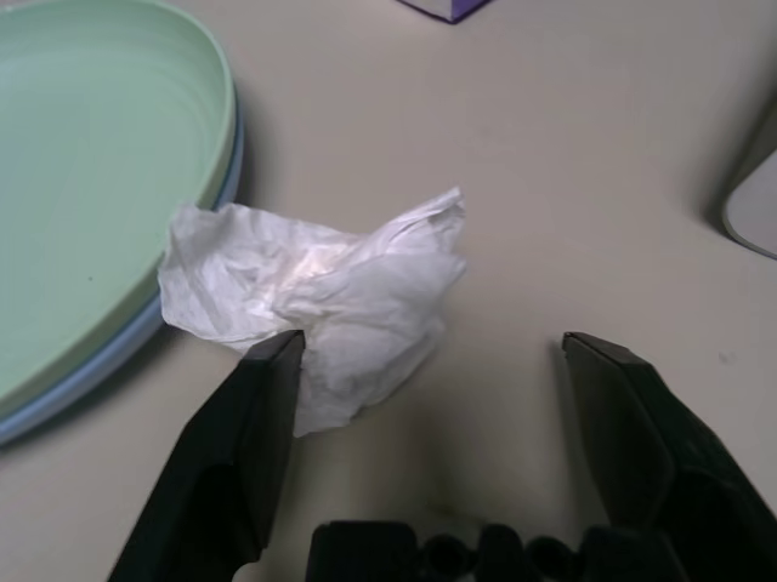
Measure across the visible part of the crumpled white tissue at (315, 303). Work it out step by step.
Actual span ≈ 5.5 cm
Endpoints: (310, 223), (324, 430)
Apparent span = √((324 - 310)² + (430 - 223)²) = 207 px
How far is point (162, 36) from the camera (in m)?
0.18
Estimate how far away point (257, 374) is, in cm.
9.1
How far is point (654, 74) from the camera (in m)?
0.18
